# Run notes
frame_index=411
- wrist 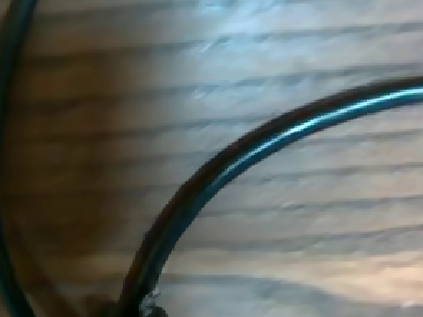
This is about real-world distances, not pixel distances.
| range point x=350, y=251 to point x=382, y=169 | 0.7 in |
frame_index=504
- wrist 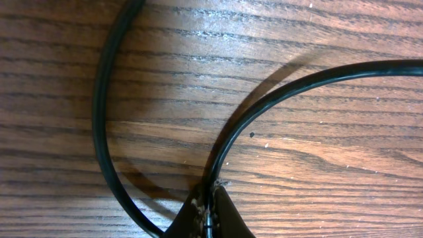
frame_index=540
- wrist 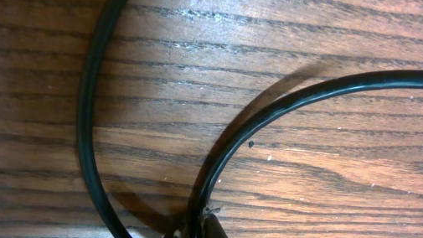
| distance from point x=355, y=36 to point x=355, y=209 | 2.9 in |
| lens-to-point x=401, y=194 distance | 5.0 in |
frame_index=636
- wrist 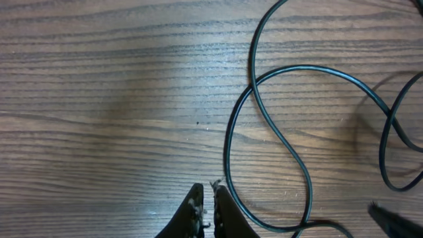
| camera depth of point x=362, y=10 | 7.8 in |
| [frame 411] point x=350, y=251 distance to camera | 4.1 in |
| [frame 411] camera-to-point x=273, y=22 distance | 3.6 in |
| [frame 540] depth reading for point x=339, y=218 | 4.7 in |
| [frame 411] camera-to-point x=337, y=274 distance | 4.1 in |
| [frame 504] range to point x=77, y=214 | 3.4 in |
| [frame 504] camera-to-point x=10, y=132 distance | 2.7 in |
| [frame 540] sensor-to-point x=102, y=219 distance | 3.3 in |
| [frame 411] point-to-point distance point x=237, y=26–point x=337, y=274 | 2.2 in |
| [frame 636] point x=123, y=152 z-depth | 7.0 in |
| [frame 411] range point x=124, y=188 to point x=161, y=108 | 0.7 in |
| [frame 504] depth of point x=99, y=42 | 2.7 in |
